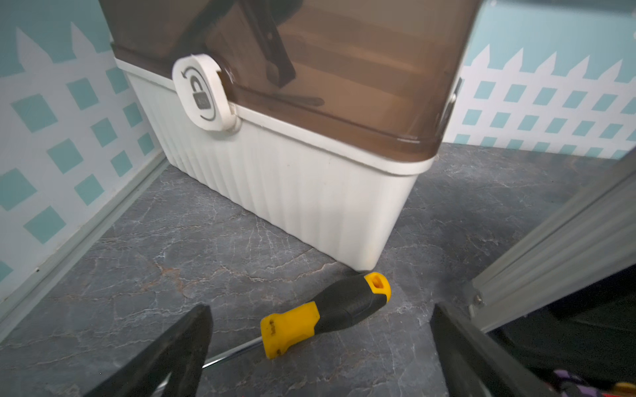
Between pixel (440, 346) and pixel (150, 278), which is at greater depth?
pixel (150, 278)
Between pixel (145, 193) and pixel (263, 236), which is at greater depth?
pixel (145, 193)
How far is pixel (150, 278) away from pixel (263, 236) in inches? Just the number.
5.2
